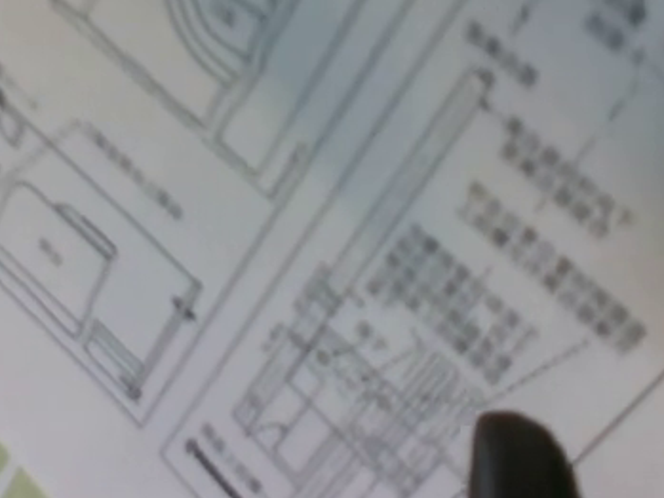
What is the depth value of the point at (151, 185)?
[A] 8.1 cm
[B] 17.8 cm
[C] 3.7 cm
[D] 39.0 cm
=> [B] 17.8 cm
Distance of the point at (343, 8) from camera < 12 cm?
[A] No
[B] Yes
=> [A] No
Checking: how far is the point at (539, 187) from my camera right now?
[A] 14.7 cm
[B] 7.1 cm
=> [A] 14.7 cm
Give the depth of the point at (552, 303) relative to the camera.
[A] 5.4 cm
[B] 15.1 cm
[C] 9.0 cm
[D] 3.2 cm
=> [B] 15.1 cm
